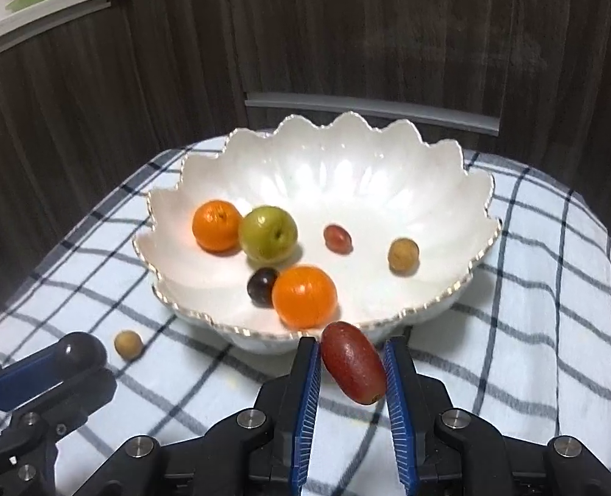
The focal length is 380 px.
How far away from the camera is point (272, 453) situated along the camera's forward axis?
7.2 centimetres

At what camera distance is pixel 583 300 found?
0.779ft

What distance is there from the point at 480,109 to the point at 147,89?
0.908m

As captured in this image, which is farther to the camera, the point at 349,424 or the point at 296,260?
the point at 296,260

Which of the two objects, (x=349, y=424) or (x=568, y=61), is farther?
(x=568, y=61)

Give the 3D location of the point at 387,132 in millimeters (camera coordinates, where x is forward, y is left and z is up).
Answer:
(368, -82, 119)

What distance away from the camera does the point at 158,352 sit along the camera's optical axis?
0.881 feet

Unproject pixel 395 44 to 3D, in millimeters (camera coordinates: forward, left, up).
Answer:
(621, -160, 388)

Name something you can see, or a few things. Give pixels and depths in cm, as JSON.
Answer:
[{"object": "red oblong grape", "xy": [354, 363], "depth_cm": 11.3}, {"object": "white scalloped bowl", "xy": [444, 187], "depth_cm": 31.5}, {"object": "small tan fruit", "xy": [127, 345], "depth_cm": 25.7}]

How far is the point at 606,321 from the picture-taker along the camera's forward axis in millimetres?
216

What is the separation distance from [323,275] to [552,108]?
0.594m

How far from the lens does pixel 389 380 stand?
0.337 ft

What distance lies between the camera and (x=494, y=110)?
612mm

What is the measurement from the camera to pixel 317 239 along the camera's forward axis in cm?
33.7

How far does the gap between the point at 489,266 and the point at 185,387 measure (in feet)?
0.841

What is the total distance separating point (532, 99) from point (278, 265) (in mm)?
575

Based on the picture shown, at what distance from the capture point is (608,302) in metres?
0.227

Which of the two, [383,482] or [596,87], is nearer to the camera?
[383,482]
